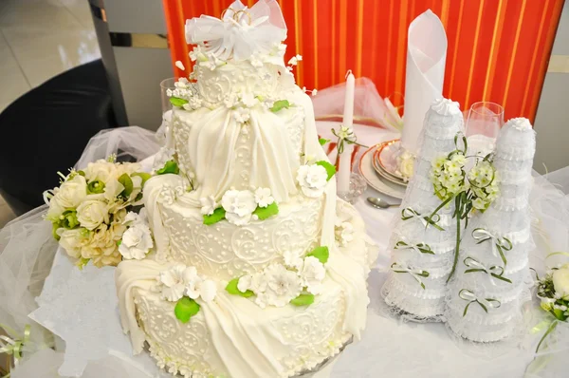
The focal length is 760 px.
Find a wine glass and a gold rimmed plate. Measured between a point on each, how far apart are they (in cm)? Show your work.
Wine glass: at (484, 126), depth ≈ 142.1 cm
Gold rimmed plate: at (376, 178), depth ≈ 155.8 cm
Gap across the image ≈ 20.6 cm
Depth gap = 155.8 - 142.1 = 13.7 cm
Distance = √(gap across the image² + depth gap²) = √(20.6² + 13.7²) = 24.7 cm
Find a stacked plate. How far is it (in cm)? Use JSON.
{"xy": [383, 169], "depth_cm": 154.8}
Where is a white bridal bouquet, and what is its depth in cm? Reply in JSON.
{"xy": [98, 212], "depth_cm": 135.6}
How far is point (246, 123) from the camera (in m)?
1.137
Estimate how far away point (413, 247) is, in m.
1.216
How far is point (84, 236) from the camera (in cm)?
135.9
